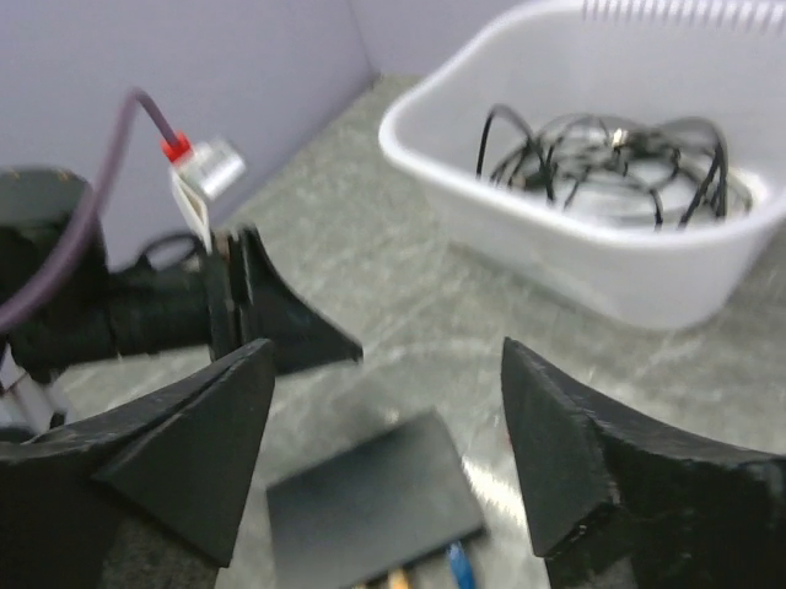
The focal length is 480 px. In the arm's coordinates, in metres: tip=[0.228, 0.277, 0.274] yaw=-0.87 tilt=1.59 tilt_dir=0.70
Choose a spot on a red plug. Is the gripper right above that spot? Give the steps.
Red plug: at (173, 150)
Spot straight below the gripper: (521, 551)
Gap right in the picture: about -0.159 m
Gap up in the picture: about 0.197 m
Picture right, in the arm's axes = (cos(yaw), sin(yaw)) = (cos(-0.87), sin(-0.87)) = (0.645, -0.764)
Picture up, in the arm's axes = (-sin(yaw), cos(yaw)) = (0.764, 0.645)
Move = gap right * picture right + gap up * picture up = -0.159 * (0.645, -0.764) + 0.197 * (0.764, 0.645) = (0.048, 0.249) m
Goal = tip + move = (0.228, 0.277) + (0.048, 0.249) = (0.276, 0.526) m
Distance to move = sqrt(0.048^2 + 0.249^2) = 0.254 m
Lined up (within 0.02 m)? 0.254 >= 0.02, so no
